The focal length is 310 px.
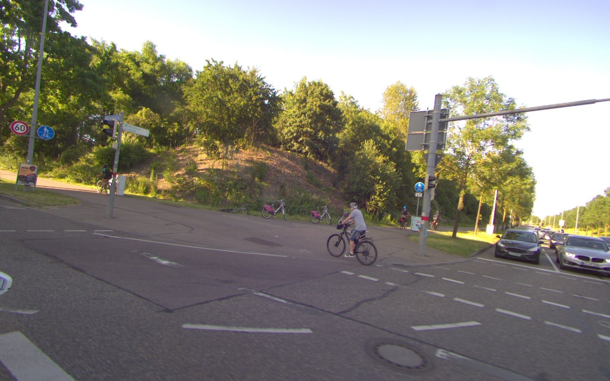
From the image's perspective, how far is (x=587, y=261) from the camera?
504 inches

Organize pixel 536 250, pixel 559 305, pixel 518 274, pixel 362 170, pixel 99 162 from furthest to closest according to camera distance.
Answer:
pixel 362 170
pixel 99 162
pixel 536 250
pixel 518 274
pixel 559 305

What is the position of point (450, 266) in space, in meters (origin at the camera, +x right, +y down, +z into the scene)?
(5.02, 2.24, 10.89)

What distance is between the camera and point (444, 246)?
620 inches

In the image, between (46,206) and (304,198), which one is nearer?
(46,206)

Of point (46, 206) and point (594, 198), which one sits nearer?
point (46, 206)

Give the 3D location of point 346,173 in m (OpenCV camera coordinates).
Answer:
(4.37, -2.66, 33.89)

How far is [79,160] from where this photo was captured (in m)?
28.2

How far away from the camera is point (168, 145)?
29.4 m

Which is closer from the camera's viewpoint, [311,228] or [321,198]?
[311,228]

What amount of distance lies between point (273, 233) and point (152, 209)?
6.12 metres

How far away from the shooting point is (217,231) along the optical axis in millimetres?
11068

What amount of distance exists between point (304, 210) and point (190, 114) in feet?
36.2

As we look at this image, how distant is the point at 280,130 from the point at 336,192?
11064 mm

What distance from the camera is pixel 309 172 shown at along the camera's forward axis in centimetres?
2903

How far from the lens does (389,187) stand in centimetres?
2842

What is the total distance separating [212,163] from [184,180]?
4.14 m

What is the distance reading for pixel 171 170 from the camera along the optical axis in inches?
860

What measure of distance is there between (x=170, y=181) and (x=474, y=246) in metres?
19.4

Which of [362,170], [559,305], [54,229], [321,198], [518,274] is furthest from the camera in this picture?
[362,170]

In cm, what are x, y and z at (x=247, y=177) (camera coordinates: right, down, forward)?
(-456, -164, 2450)

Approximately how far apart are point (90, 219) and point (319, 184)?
2098cm

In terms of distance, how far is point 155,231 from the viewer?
31.9ft
